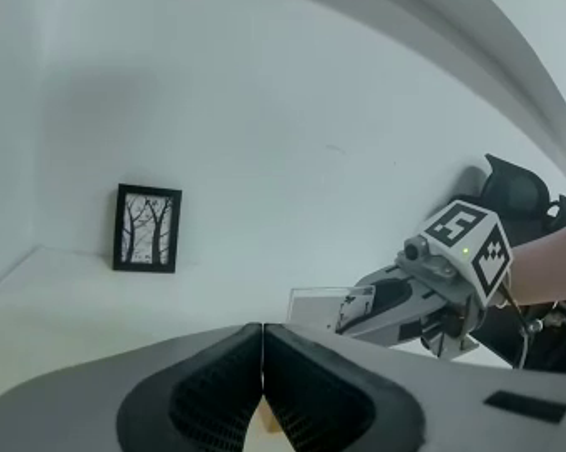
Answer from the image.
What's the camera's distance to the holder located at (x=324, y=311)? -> approx. 216 millimetres
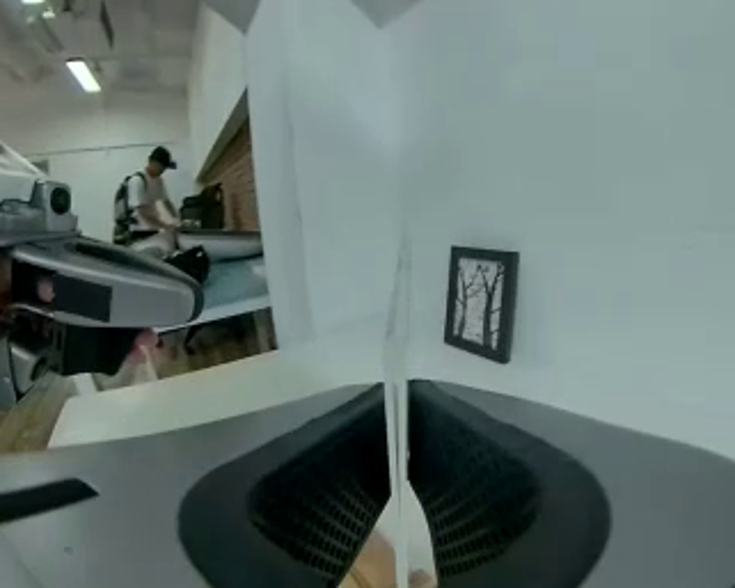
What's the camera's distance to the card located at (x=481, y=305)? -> approx. 476 millimetres
